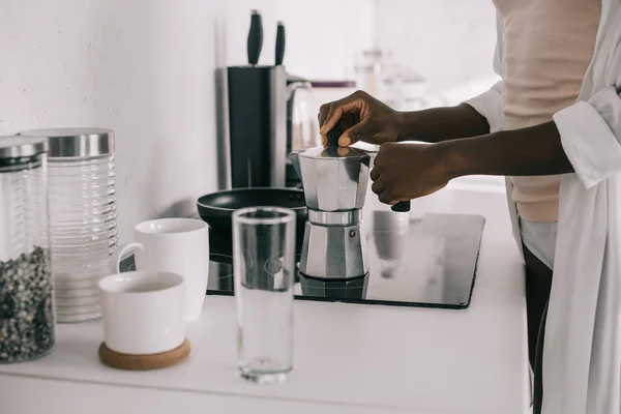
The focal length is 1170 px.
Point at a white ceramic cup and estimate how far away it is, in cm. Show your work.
Location: (174, 255)
Endpoints: (143, 222), (206, 291)
Apparent size = √((206 − 143)² + (291 − 222)²) = 93 px
Physical size ≈ 10.9 cm
Depth = focal length × physical size ÷ apparent size = 1170 × 10.9 ÷ 93 = 137.1 cm
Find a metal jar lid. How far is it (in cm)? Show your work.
Location: (77, 142)
Endpoints: (20, 134), (113, 145)
Apparent size = √((113 − 20)² + (145 − 134)²) = 94 px
Physical size ≈ 10.8 cm
Depth = focal length × physical size ÷ apparent size = 1170 × 10.8 ÷ 94 = 134.4 cm
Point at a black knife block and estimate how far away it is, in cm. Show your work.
Location: (257, 125)
Endpoints: (256, 66), (258, 186)
Apparent size = √((258 − 256)² + (186 − 66)²) = 120 px
Physical size ≈ 20.9 cm
Depth = focal length × physical size ÷ apparent size = 1170 × 20.9 ÷ 120 = 203.8 cm
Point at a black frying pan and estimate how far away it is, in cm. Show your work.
Location: (243, 199)
Endpoints: (202, 218), (305, 203)
Apparent size = √((305 − 202)² + (218 − 203)²) = 104 px
Physical size ≈ 16.6 cm
Depth = focal length × physical size ÷ apparent size = 1170 × 16.6 ÷ 104 = 186.8 cm
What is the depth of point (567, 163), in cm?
148.5
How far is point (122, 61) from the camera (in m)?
1.671
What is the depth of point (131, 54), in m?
1.708
